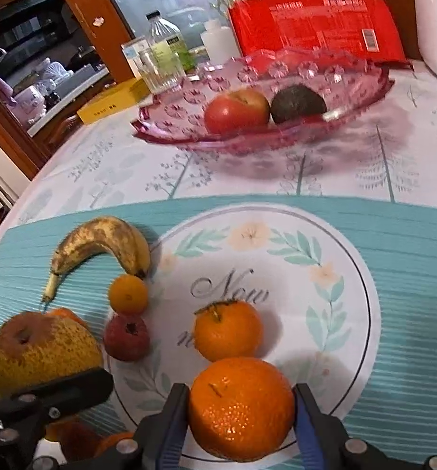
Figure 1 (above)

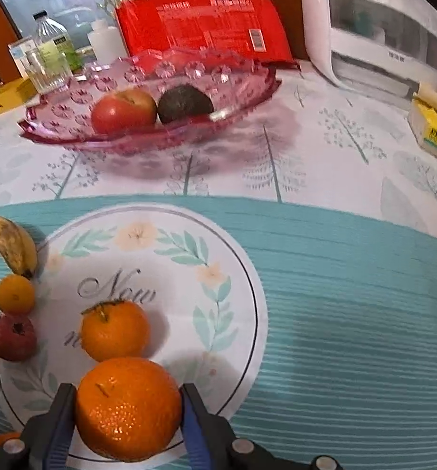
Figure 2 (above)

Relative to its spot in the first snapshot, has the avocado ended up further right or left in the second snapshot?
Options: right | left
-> left
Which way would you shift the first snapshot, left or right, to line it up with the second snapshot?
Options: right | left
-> left
